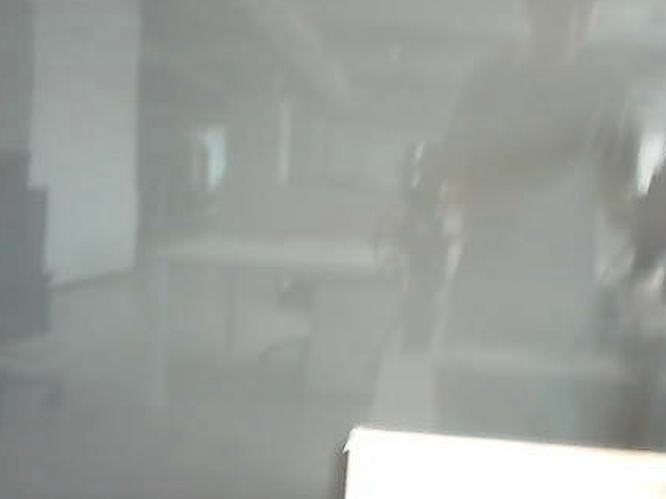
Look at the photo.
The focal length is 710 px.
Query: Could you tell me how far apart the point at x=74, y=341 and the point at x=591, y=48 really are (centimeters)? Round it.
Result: ~53 centimeters
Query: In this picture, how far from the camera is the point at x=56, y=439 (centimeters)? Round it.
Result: ~69 centimeters
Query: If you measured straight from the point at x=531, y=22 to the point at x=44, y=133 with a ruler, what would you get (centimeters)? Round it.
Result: ~44 centimeters
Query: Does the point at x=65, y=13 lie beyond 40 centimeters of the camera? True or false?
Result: true
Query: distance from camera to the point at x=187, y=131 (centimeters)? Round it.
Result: ~65 centimeters
